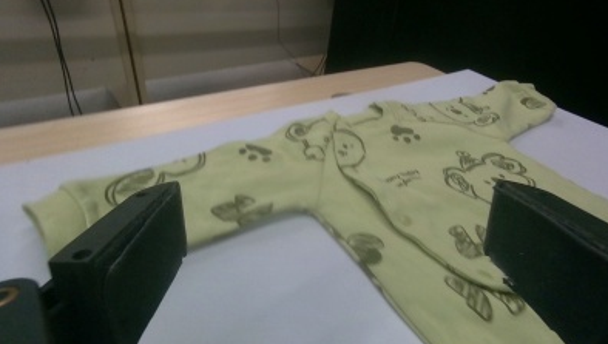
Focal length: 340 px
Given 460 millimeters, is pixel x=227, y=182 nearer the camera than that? yes
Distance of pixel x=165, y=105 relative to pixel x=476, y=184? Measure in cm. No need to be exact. 34 centimeters
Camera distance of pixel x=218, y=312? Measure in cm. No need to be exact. 18 centimeters
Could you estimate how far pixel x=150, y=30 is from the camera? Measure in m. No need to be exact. 1.23 meters
